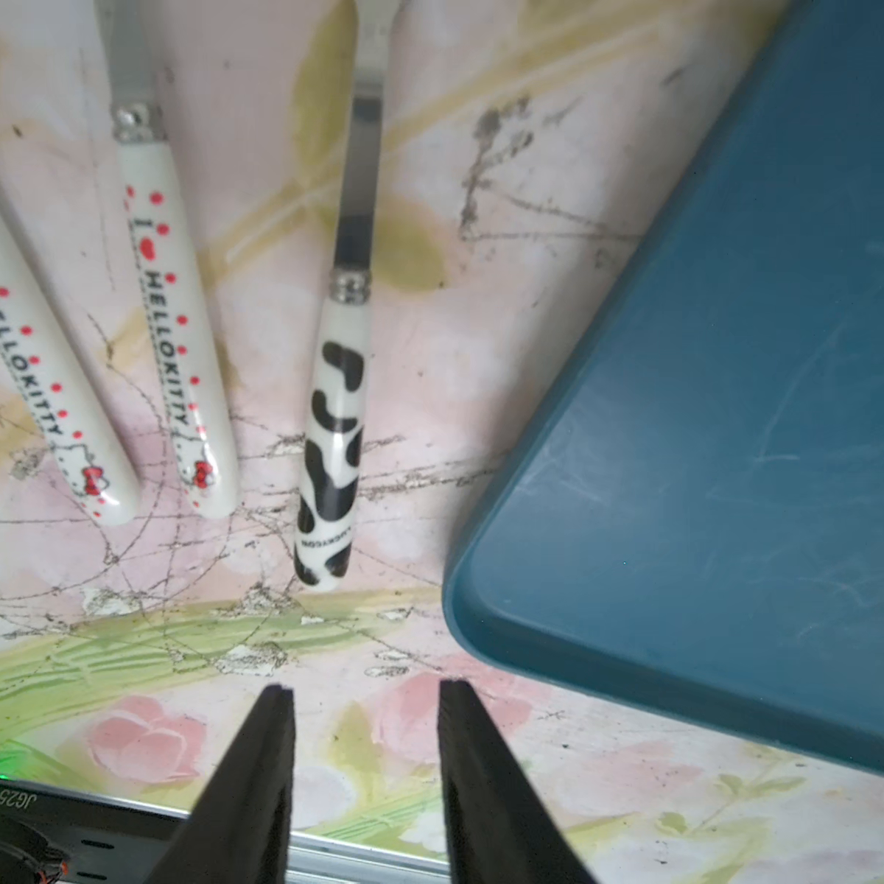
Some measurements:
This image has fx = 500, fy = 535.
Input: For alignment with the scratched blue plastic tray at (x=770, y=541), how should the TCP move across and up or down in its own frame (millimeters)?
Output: right by 107 / up by 4
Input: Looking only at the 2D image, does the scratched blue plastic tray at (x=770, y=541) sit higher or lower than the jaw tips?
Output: higher
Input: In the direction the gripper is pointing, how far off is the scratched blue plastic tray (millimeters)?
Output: 43
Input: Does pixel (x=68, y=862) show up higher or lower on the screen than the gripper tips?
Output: lower
